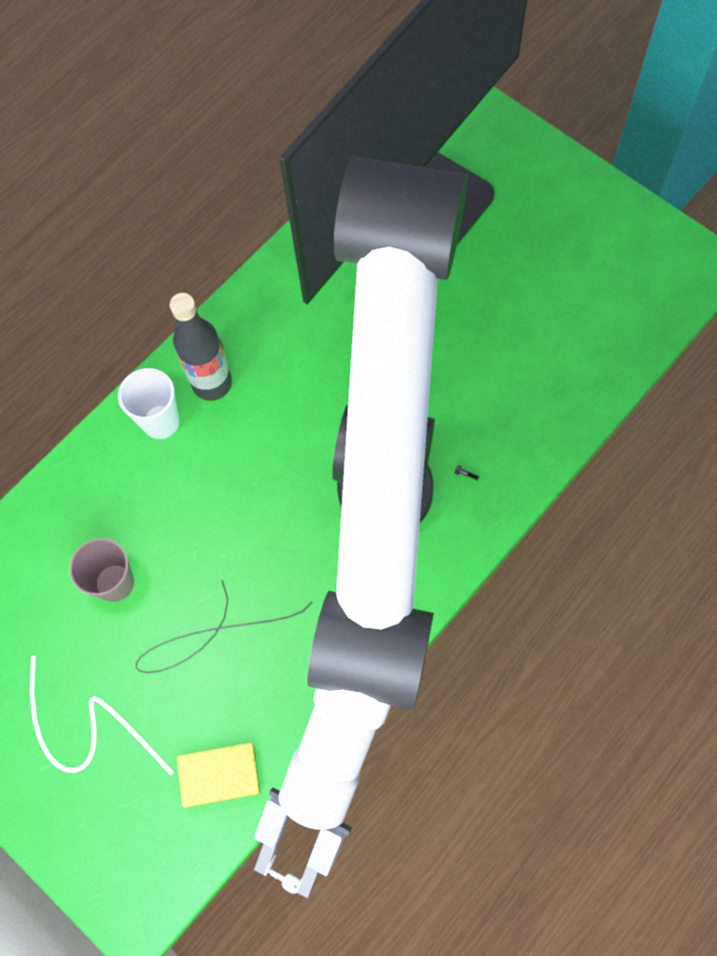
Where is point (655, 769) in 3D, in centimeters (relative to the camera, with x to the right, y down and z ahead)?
(56.6, 55.6, 204.3)

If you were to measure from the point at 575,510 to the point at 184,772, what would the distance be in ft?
3.750

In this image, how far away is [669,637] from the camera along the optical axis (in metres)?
2.129

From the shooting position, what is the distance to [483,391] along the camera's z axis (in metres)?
1.544

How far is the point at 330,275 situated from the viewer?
58.80 inches

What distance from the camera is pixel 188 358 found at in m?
1.429

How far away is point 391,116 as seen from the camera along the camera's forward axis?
4.442 feet

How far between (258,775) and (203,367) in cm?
54.2

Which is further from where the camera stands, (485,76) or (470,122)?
(470,122)

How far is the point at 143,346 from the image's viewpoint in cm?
239.1

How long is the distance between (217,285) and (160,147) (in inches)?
16.11

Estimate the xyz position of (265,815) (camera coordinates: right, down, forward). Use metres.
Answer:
(-0.100, 0.362, 1.150)

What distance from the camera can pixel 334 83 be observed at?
262.0 centimetres

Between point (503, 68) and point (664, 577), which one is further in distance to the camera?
point (664, 577)

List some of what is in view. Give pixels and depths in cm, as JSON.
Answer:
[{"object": "sponge", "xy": [218, 775], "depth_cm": 134.8}, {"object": "key", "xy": [287, 880], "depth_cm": 117.2}]

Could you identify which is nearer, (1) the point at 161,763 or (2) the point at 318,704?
(2) the point at 318,704

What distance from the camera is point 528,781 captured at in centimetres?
204.4

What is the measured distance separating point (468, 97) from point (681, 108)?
596 mm
